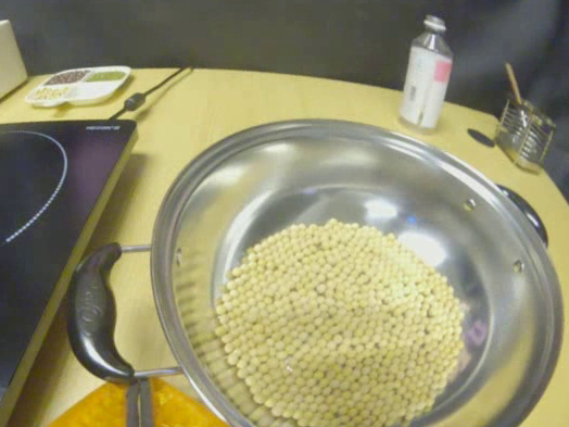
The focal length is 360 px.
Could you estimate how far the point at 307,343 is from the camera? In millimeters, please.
Around 210 mm.
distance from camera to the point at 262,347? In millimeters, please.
About 202 mm.
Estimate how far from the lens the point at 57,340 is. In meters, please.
0.174 m from the camera.
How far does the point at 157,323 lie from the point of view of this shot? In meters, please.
Its depth is about 0.209 m.
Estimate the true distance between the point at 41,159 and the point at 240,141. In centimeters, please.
approx 17.0 cm
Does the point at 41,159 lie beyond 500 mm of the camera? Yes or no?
no
